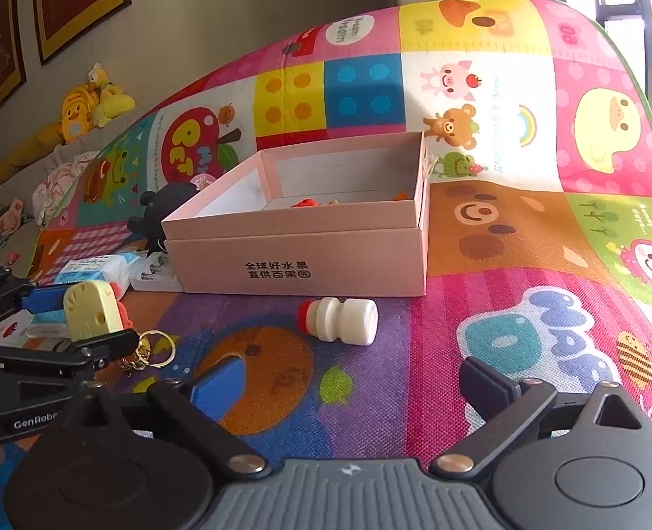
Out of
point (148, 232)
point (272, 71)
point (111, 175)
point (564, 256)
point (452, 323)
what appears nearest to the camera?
point (452, 323)

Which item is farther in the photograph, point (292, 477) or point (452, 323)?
point (452, 323)

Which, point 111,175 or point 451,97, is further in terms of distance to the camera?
point 111,175

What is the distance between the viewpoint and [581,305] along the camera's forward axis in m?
0.183

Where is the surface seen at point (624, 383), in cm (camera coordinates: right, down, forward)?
(15.4, 6.1, 12.6)

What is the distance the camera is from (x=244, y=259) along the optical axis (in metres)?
0.247

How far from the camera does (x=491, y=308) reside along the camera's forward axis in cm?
19.9

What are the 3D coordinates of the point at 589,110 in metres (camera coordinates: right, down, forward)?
(0.337, -0.206, 0.332)

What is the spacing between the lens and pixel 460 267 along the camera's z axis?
241 millimetres

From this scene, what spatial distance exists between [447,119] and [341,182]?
0.155 metres

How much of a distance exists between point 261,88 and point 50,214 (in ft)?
3.421

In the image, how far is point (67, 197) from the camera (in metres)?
0.574

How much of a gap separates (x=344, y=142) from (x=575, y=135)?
0.990ft

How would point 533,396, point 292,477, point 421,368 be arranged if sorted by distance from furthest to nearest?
1. point 421,368
2. point 533,396
3. point 292,477

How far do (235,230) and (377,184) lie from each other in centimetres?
20.4

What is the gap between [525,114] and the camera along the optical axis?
360 mm

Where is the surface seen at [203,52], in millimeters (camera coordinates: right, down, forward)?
(-486, -819, 1133)

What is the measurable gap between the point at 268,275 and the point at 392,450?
0.150 meters

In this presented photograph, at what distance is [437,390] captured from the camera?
16.1 cm

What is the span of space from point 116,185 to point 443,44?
1.790 feet

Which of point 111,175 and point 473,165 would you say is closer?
point 473,165

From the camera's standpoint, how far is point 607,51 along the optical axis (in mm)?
294

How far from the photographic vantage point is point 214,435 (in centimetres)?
6.4
